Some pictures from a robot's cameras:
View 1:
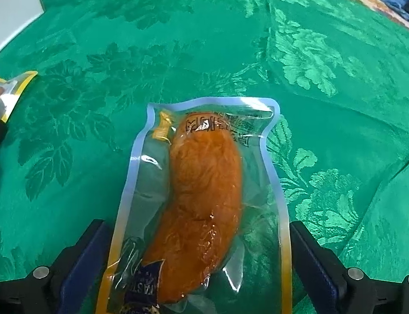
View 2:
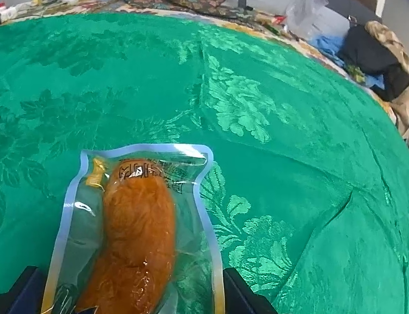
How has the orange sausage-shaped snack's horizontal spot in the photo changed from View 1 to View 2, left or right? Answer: left
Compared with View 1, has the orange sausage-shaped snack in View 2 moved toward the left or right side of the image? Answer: left
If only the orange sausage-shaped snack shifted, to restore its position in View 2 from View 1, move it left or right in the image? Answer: left
